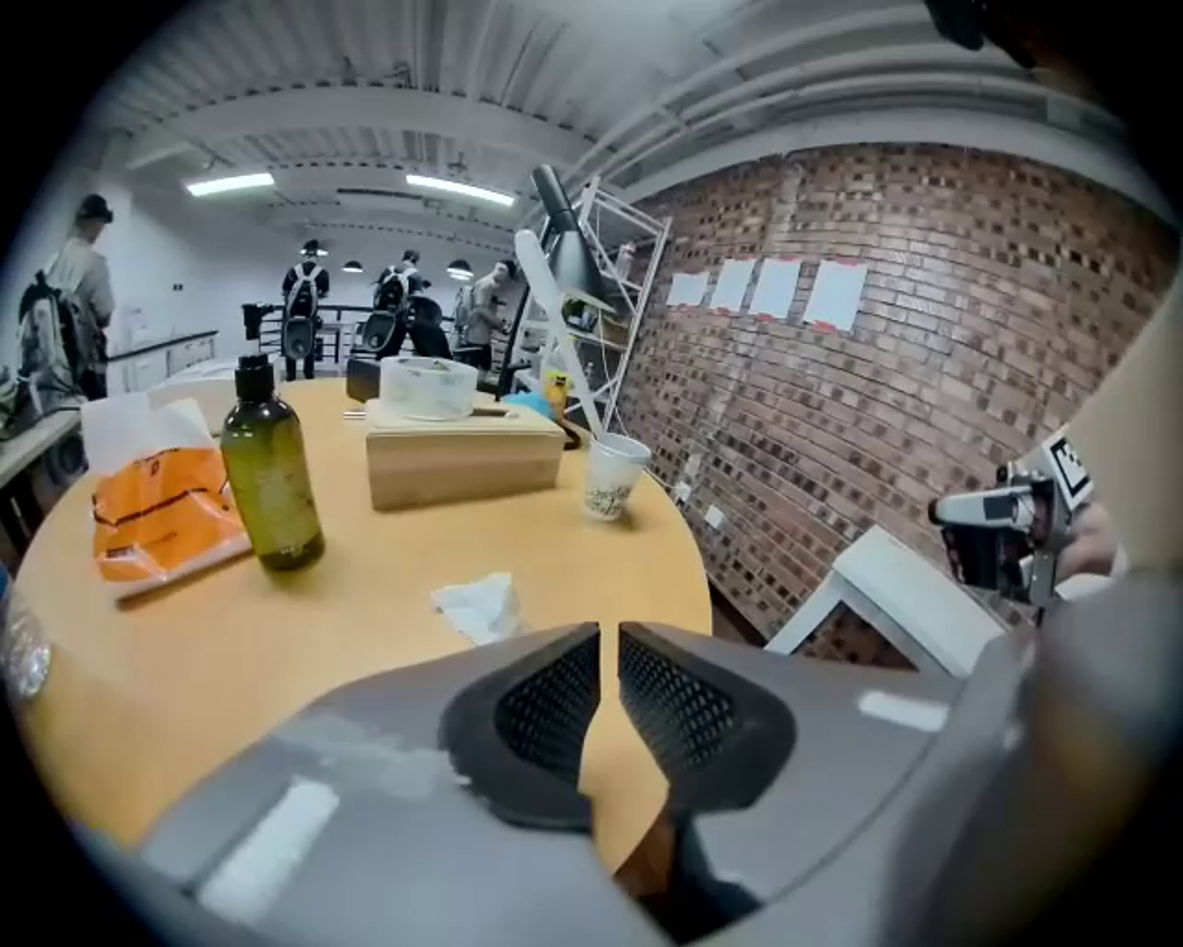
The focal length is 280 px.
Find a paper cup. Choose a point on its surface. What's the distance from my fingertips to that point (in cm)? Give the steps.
Where the fingertips would meet: at (620, 612), depth ≈ 11.0 cm
Paper cup: at (612, 476), depth ≈ 32.2 cm
Forward = object depth − fingertip depth = 32.2 − 11.0 = 21.2 cm
Right of the fingertips ≈ 0.5 cm
Down from the fingertips ≈ -6.2 cm
Straight-line distance = √(forward² + right² + down²) = √(21.2² + 0.5² + (-6.2)²) = 22.1 cm
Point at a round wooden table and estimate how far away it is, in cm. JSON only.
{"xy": [368, 629], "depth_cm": 14.4}
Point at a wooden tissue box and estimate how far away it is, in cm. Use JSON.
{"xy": [463, 455], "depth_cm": 28.7}
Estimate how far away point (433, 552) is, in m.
0.228
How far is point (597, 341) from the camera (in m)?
1.813
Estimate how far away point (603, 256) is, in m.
1.512
